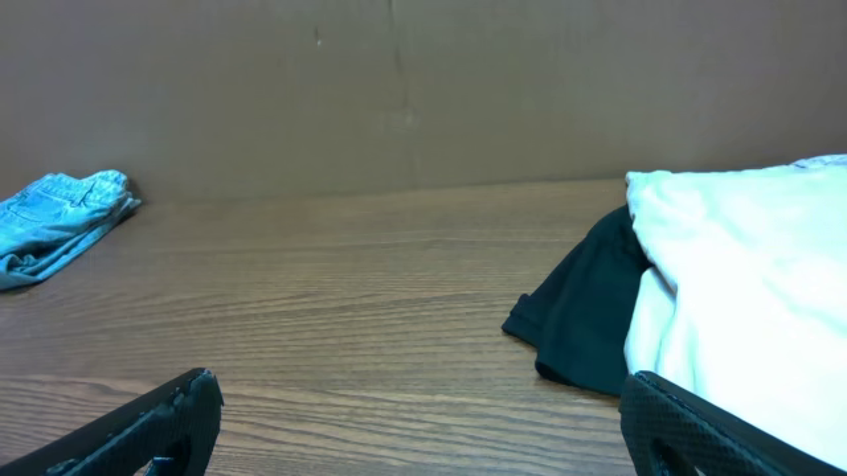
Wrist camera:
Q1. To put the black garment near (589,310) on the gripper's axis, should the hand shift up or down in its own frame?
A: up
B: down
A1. B

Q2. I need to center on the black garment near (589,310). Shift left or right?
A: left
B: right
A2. B

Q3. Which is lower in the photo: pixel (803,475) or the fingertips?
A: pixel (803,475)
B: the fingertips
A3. A

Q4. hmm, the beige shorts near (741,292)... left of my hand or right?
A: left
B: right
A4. B

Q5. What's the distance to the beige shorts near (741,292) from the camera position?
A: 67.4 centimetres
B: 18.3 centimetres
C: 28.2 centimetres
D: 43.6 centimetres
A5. C

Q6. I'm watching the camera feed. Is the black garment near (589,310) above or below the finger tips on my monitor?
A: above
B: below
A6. A

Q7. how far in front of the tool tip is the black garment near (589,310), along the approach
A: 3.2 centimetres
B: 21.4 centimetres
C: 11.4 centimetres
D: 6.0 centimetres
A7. B

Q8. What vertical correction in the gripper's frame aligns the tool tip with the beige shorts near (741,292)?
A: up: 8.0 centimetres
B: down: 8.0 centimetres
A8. B

